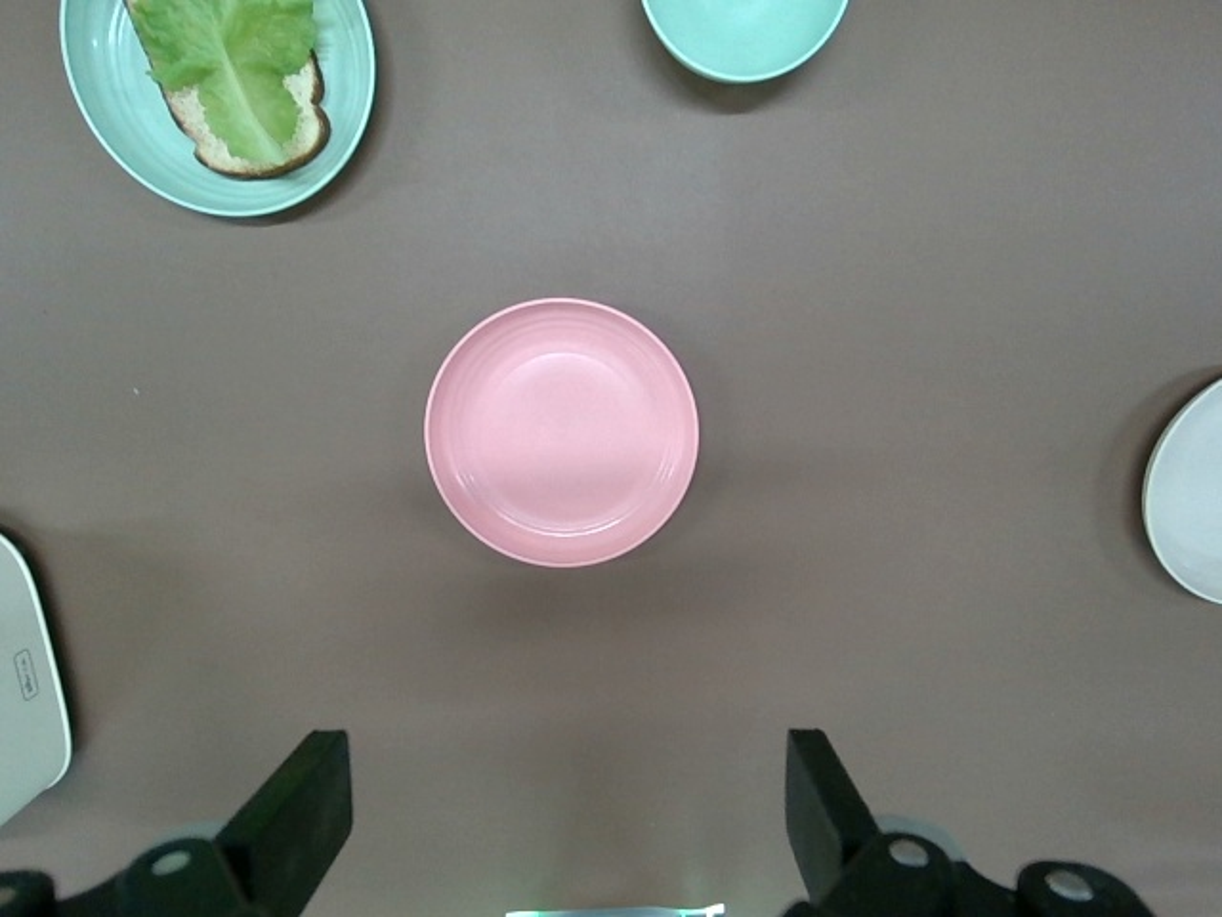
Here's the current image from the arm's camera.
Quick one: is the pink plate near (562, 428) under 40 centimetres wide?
Yes
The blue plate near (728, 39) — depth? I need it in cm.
48.8
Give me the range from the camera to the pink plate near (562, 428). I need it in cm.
55.5
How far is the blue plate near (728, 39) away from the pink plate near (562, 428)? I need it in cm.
28.8
